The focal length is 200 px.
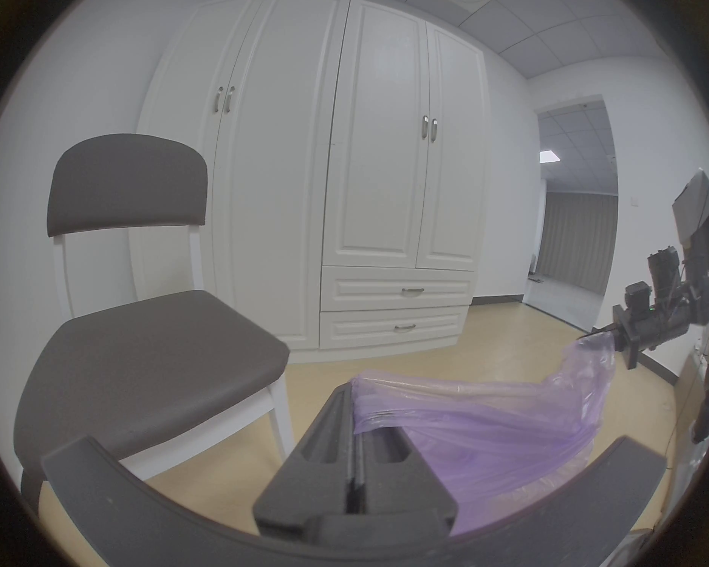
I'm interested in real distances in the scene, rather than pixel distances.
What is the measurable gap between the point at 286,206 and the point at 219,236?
0.863ft

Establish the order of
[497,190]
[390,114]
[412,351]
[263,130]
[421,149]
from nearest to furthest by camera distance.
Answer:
[263,130]
[390,114]
[421,149]
[412,351]
[497,190]

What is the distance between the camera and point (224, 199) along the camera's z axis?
0.56m

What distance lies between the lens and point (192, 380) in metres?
0.14

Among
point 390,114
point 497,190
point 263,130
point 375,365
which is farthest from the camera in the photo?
point 497,190

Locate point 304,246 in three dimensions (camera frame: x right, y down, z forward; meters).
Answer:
(-0.179, -0.135, 0.685)

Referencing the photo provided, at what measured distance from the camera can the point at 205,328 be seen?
0.24 metres

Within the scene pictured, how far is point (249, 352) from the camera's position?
0.21 meters

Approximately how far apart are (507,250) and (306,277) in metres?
2.03

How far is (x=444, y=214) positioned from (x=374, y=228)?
0.34 metres

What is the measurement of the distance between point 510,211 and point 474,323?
3.967 ft

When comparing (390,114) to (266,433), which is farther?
(390,114)

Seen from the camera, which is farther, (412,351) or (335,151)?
(412,351)

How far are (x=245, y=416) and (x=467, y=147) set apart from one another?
3.829 ft

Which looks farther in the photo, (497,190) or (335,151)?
(497,190)

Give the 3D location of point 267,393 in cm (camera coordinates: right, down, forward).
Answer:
(-11.5, 14.5, 22.4)

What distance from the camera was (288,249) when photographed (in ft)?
2.21

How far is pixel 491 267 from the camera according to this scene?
1.68m

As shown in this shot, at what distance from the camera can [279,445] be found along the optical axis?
0.27 metres

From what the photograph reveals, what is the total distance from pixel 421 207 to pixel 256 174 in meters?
0.64

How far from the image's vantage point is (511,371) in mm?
791

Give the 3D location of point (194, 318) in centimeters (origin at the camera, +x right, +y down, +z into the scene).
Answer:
(-26.4, 5.7, 26.5)

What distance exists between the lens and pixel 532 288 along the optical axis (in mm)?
2001
